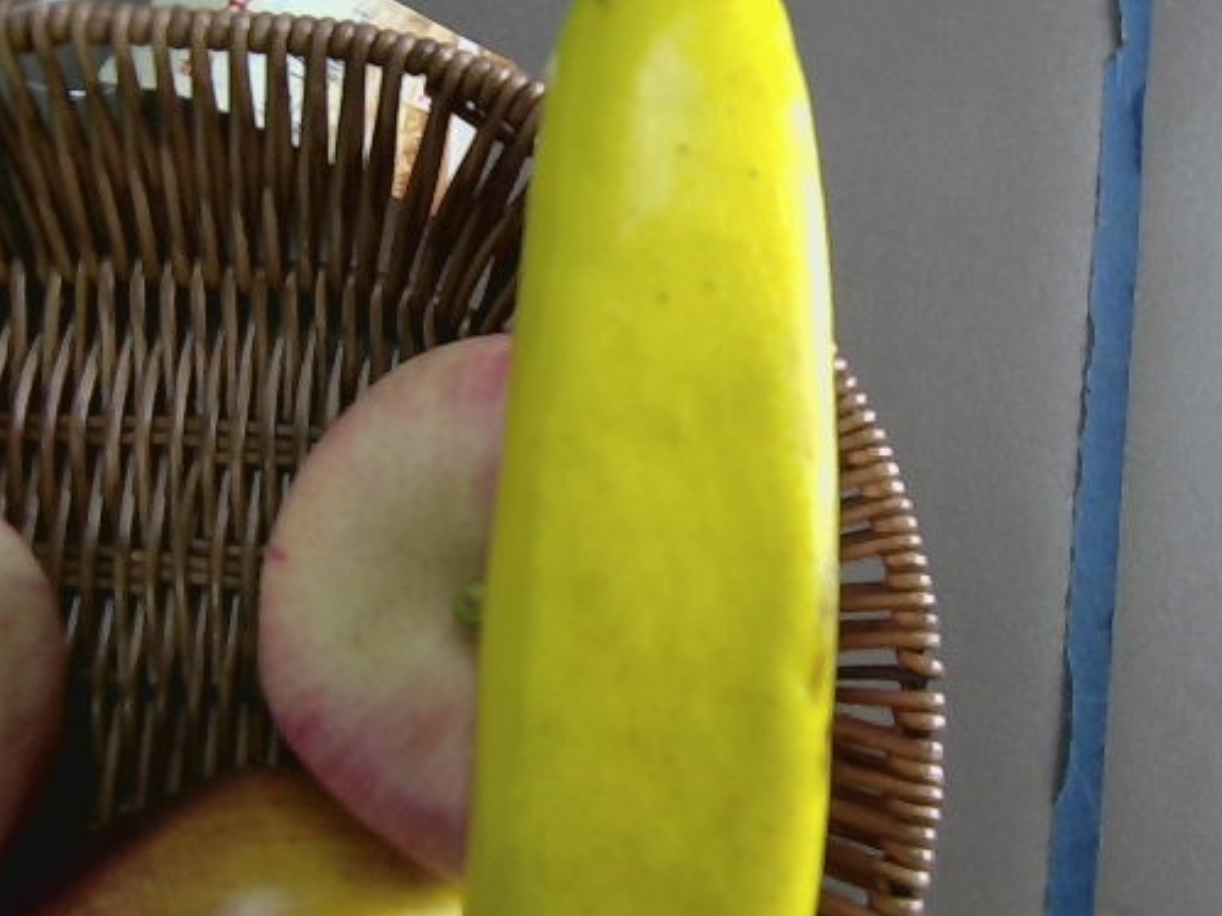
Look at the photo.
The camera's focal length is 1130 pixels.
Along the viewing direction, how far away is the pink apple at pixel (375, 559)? approx. 14.6 cm
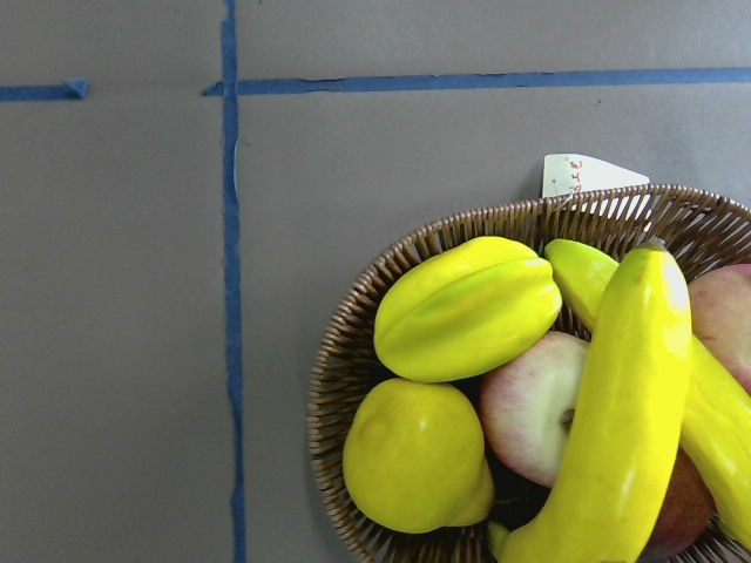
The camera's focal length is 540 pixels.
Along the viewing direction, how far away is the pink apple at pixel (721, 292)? approx. 28.3 cm
